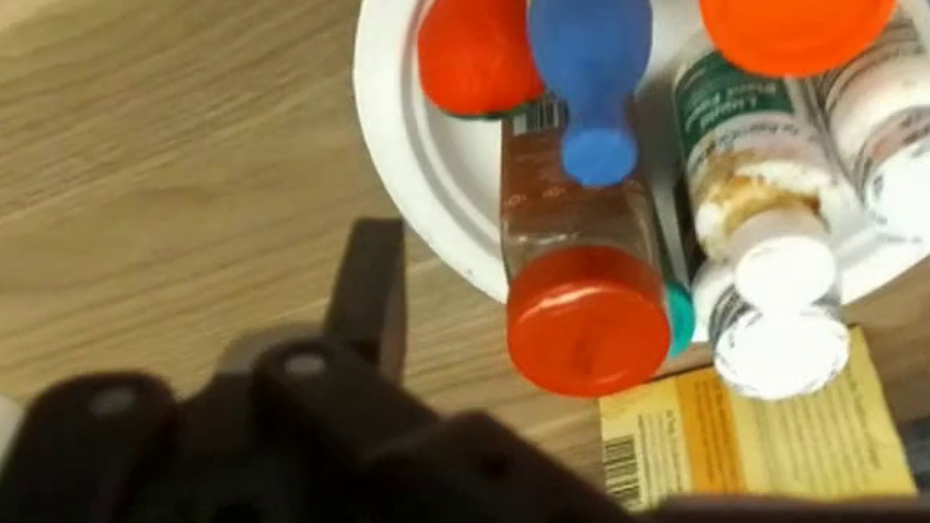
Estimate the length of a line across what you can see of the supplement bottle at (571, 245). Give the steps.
True size ~ 4.2 cm
Edge pixels: (501, 250), (656, 240)
Size in the image = sqrt((656 - 501)**2 + (250 - 240)**2) = 155 px
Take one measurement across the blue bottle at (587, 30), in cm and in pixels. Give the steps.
True size ~ 3.1 cm
Edge pixels: (528, 32), (650, 29)
Size in the image = sqrt((650 - 528)**2 + (32 - 29)**2) = 122 px
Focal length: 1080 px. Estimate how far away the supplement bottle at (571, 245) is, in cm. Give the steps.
Depth = focal length * true size / size in the image = 1080 * 4.2 / 155 = 29.3 cm
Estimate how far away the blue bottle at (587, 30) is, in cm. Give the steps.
Depth = focal length * true size / size in the image = 1080 * 3.1 / 122 = 27.4 cm
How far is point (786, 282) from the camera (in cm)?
28.6
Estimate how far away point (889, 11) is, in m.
0.282
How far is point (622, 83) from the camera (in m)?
0.270
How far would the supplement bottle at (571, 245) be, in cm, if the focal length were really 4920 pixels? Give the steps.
Depth = focal length * true size / size in the image = 4920 * 4.2 / 155 = 133.3 cm
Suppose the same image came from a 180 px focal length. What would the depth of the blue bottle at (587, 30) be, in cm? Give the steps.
Depth = focal length * true size / size in the image = 180 * 3.1 / 122 = 4.6 cm
